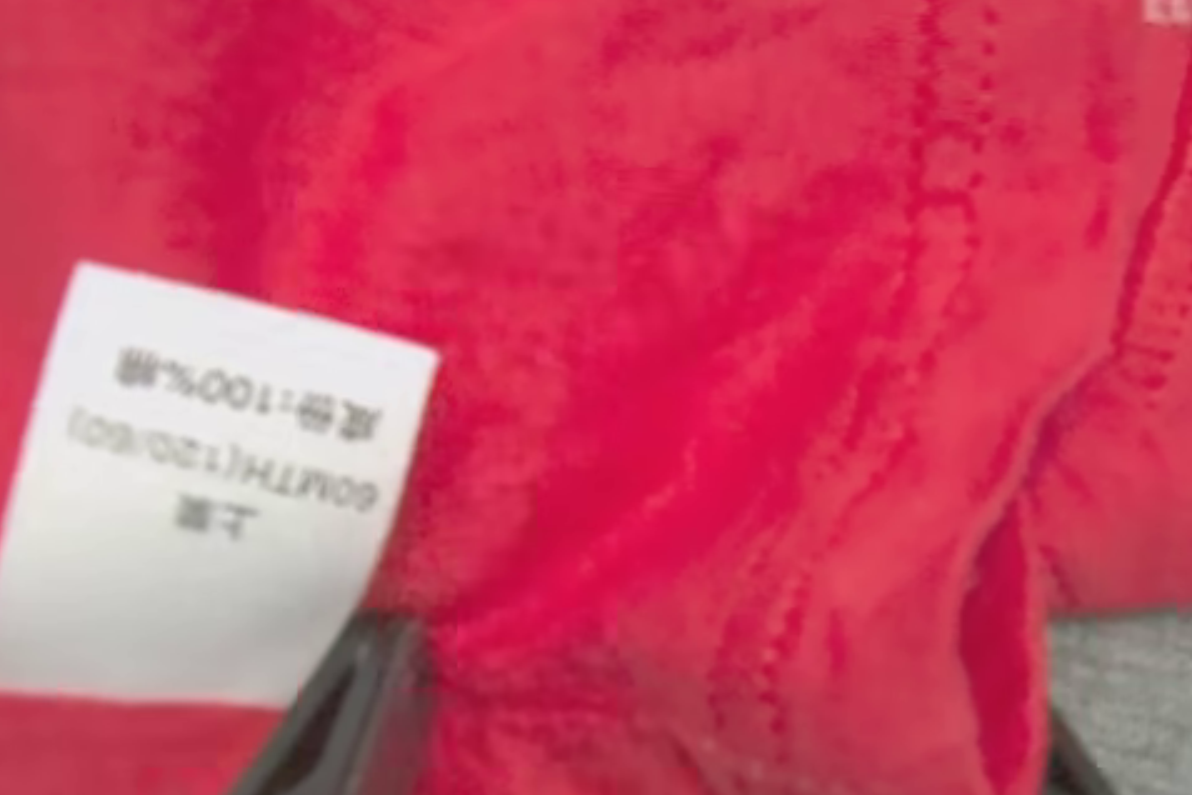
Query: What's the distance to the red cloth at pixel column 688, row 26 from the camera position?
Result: 0.10 meters
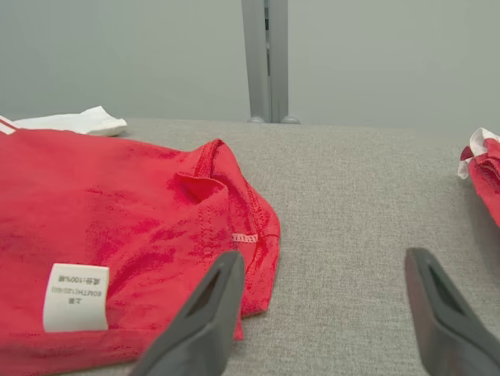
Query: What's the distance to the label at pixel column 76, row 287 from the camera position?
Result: 0.18 meters
